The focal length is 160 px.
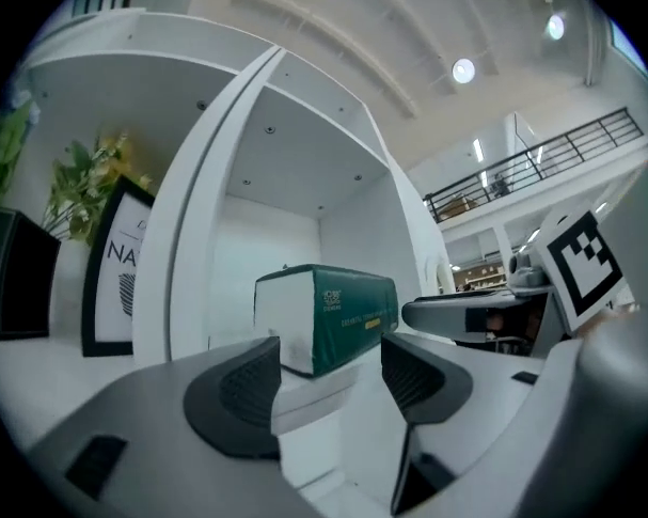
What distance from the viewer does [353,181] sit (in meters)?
0.32

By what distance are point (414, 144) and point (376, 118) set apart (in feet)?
4.37

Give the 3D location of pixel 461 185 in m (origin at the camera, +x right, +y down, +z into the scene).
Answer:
(3.371, -1.827, 3.012)

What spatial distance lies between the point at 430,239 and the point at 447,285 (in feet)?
1.49

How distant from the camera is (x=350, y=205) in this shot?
14.52 inches

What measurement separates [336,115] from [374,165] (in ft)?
1.05

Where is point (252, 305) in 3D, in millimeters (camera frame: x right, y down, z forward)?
(-144, 95, 304)

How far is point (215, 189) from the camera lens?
0.281 ft

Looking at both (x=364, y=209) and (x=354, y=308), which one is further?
(x=364, y=209)

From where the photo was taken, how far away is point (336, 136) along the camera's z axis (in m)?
0.22

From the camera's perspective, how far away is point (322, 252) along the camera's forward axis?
0.43 m

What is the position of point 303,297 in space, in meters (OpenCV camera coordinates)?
(-0.014, 0.026, 0.105)

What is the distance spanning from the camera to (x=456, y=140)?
3070 millimetres

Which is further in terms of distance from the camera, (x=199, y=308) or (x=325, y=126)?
(x=325, y=126)

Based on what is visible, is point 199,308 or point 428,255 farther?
point 428,255

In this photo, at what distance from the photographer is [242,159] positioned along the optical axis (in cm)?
23.9

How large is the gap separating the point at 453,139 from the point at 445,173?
3.364 ft

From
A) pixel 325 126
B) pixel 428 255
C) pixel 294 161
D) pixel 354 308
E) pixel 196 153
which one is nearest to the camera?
pixel 196 153

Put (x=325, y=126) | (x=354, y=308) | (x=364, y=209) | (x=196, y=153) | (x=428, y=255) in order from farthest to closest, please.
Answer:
(x=428, y=255) > (x=364, y=209) > (x=325, y=126) > (x=354, y=308) > (x=196, y=153)

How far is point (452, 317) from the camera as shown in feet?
0.32

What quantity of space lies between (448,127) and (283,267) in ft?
18.45

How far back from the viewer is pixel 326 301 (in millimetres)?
106

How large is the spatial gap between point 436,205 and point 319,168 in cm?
447.5
